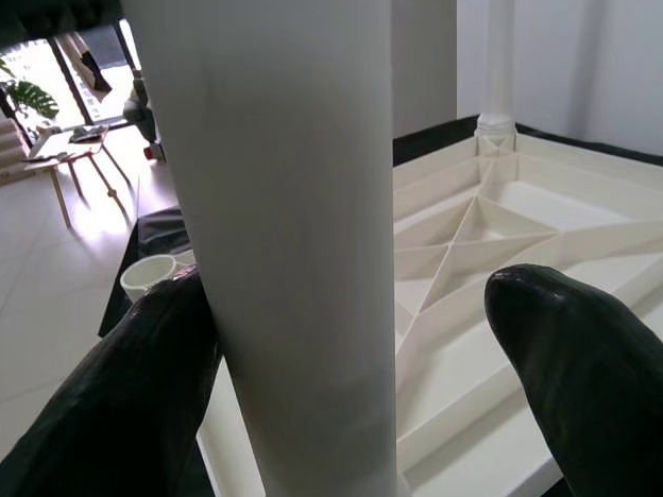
Say the depth of the leg @ (288, 249).
Close to 65 millimetres.
Range to the point at (462, 163)?
That's 507 millimetres.
how much deeper in the frame is the point at (447, 309) than the point at (198, 201)
It's 244 millimetres deeper.
Where along the depth axis is the point at (183, 391), counting from the camera?
Around 68 millimetres.
What's the length of the vector from the leg @ (288, 249) to the point at (198, 201)?
Roughly 16 millimetres.
The point at (420, 335): more than 600 millimetres from the lens or not? Return a boolean.
False
